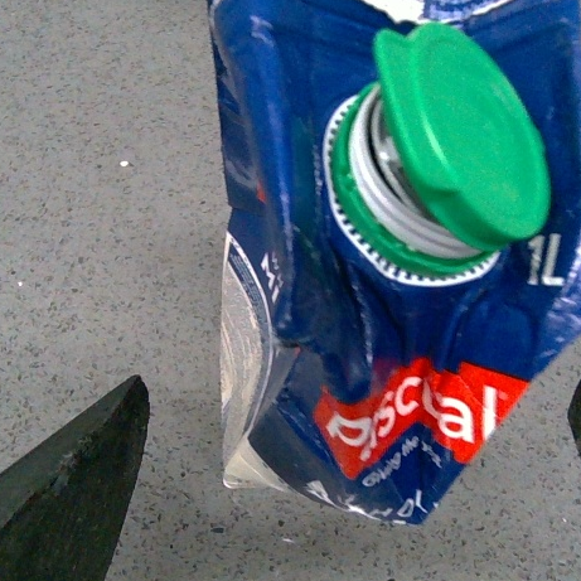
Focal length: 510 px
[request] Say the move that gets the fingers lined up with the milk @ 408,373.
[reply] right: 7 mm / up: 12 mm
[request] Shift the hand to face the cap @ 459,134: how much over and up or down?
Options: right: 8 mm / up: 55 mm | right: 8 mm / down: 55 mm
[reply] right: 8 mm / up: 55 mm
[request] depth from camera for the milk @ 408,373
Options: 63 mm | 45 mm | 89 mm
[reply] 89 mm
